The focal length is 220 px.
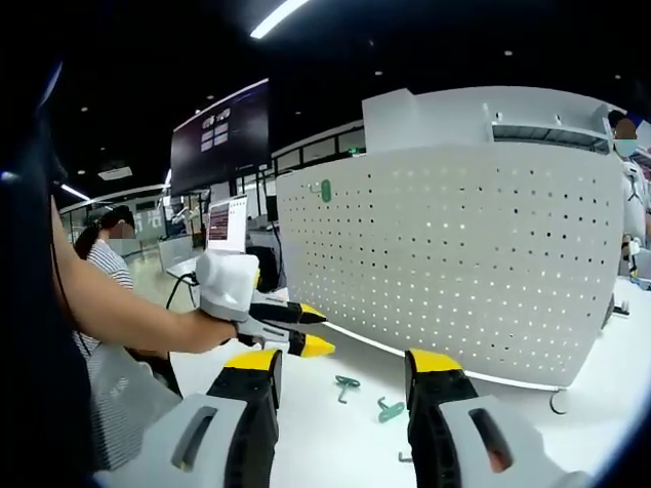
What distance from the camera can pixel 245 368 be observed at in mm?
81

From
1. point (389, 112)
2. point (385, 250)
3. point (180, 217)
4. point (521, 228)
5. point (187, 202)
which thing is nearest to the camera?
point (521, 228)

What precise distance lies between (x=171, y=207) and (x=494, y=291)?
5.757m

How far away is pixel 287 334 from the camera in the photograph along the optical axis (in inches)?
10.04

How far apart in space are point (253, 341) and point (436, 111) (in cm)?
308.1

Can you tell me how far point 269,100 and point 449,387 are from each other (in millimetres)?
815

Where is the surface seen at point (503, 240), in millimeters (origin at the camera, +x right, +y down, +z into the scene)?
(231, -7, 212)

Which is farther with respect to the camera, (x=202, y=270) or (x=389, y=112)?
(x=389, y=112)

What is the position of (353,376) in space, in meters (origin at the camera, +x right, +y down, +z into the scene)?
(0.046, 0.233, 0.328)

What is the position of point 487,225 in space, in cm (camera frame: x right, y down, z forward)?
(21.2, -2.7, 22.7)

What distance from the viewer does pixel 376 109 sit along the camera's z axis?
2.667m

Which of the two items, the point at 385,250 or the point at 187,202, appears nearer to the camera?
the point at 385,250

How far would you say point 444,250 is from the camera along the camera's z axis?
0.280 metres

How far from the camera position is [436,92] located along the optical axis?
2076mm

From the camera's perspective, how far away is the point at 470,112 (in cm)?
186.4

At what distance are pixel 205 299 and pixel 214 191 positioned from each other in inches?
178.99

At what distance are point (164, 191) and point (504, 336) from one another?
253.64 inches

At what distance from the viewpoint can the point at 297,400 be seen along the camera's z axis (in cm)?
28.1

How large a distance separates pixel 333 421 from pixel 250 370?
0.255 metres

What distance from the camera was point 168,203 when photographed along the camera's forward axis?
4487 millimetres

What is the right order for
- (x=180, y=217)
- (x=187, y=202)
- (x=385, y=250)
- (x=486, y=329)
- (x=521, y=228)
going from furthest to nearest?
(x=187, y=202) > (x=180, y=217) > (x=385, y=250) > (x=486, y=329) > (x=521, y=228)

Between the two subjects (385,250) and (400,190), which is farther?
(385,250)

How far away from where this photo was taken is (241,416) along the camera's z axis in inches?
1.94
